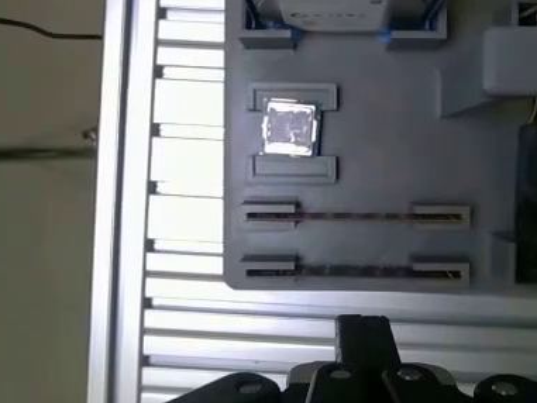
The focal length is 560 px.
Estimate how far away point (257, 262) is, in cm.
35.8
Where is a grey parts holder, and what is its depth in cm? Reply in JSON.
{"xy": [405, 159], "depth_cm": 37.1}
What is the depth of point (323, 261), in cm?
37.2
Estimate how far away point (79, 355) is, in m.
1.185
